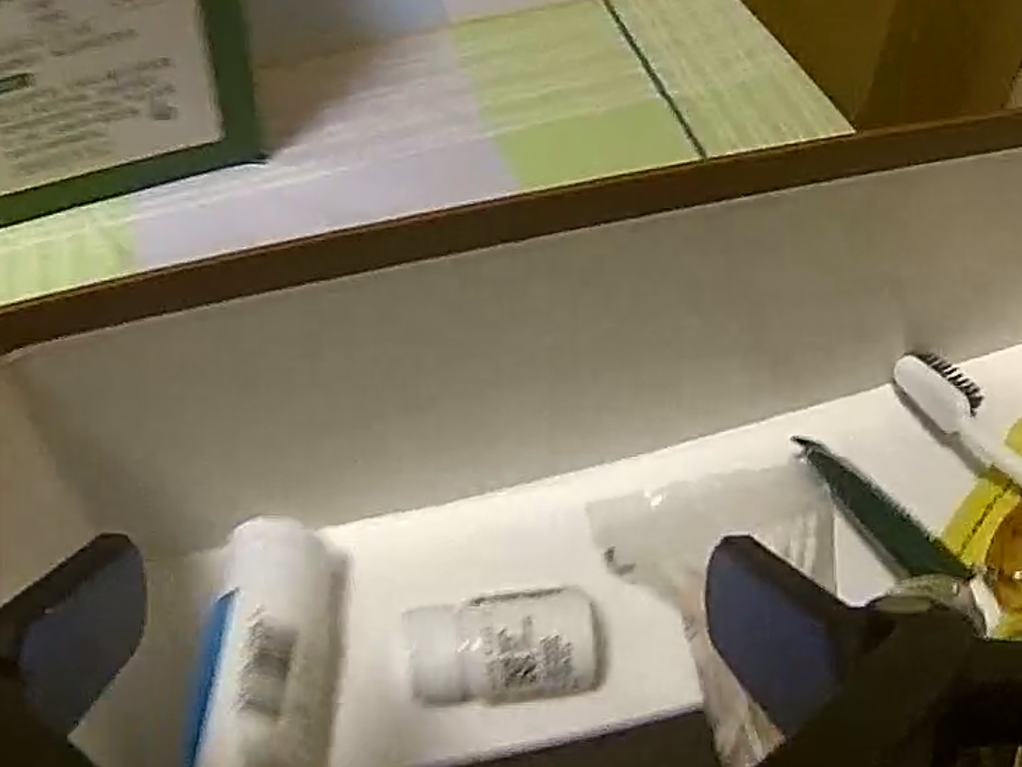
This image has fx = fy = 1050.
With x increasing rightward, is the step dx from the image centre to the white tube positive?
no
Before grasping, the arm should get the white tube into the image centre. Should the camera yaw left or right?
left
